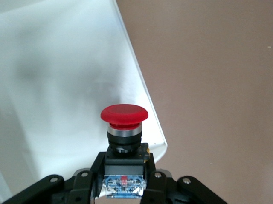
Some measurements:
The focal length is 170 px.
1. Between the red button at (124, 127) and the point at (212, 49), what's the distance (cm)? No need to be exact. Just the number.
34
2. From the camera, how far is the red button at (124, 127) (cm)? No need to be exact. Just the number.
13
3. Which one is less deep in the scene, the point at (18, 81) or the point at (170, 62)?
point at (18, 81)
4. Less than 70 centimetres between the lens and the point at (212, 49)?
yes
5. Estimate the true distance between the point at (87, 113) and the point at (114, 72). Measure in cm. No need to be exact. Just the number.
8
6. distance from camera to the point at (87, 113) (cm)? No need to be exact. Just the number.
26
